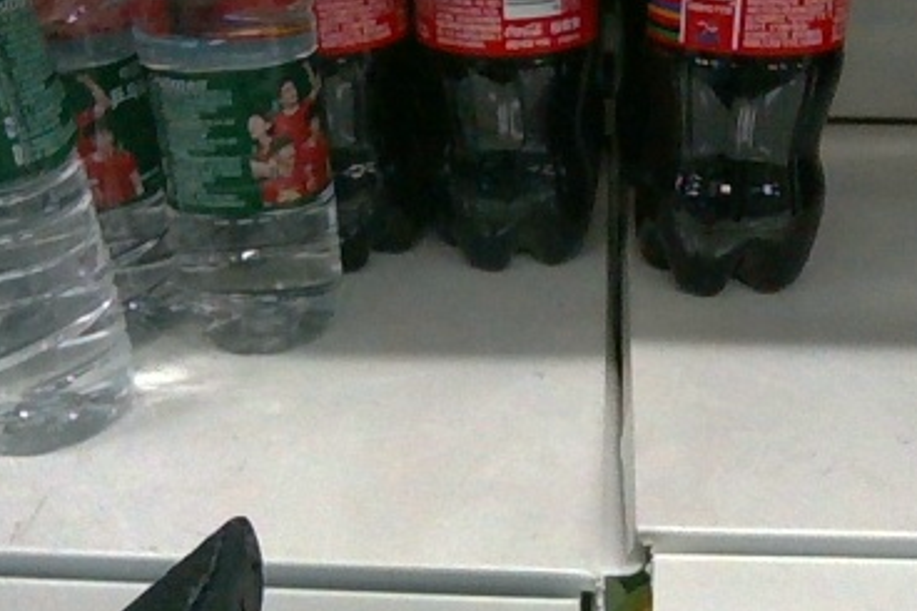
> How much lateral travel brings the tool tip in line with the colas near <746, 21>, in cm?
Right 4.9 cm.
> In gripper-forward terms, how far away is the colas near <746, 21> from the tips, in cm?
29.2 cm.
